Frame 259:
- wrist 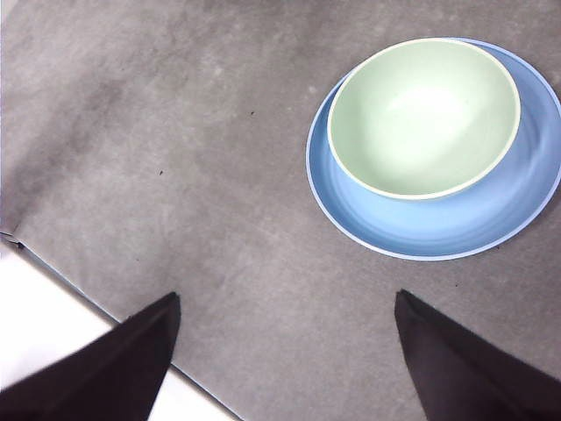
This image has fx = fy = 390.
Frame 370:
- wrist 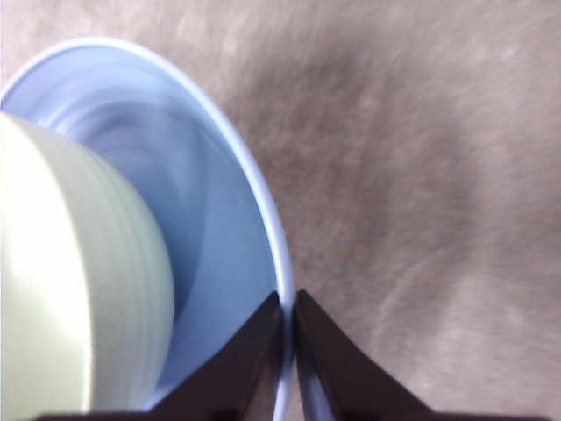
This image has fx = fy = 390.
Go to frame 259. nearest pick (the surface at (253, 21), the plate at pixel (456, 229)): The plate at pixel (456, 229).
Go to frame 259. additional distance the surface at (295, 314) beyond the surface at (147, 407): 24 centimetres.
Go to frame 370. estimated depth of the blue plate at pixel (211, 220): 15 centimetres.
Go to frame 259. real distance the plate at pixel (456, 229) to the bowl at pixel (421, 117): 11 centimetres.
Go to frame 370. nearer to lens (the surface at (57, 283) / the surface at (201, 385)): The surface at (201, 385).
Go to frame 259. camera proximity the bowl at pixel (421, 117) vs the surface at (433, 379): The surface at (433, 379).
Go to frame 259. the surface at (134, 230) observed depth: 43 centimetres.
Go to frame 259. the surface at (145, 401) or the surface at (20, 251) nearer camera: The surface at (145, 401).
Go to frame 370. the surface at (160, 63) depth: 13 centimetres.
